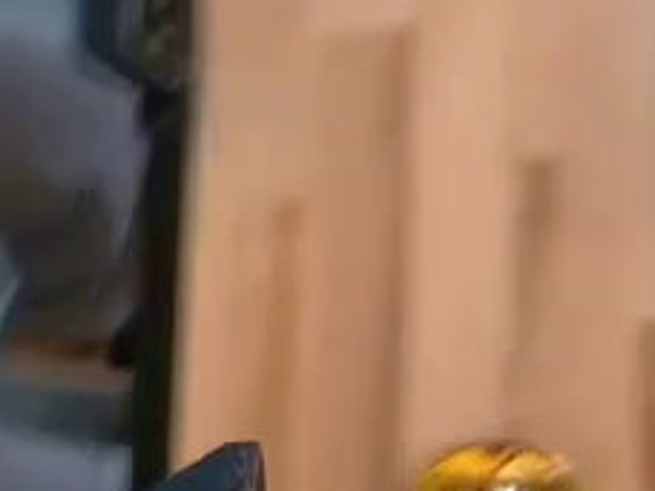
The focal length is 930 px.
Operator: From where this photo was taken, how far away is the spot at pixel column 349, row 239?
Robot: About 380 millimetres.
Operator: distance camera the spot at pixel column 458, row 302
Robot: About 362 millimetres.
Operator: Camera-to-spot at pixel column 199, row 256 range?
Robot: About 398 millimetres.
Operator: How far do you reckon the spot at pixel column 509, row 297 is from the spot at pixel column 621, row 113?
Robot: About 84 millimetres.
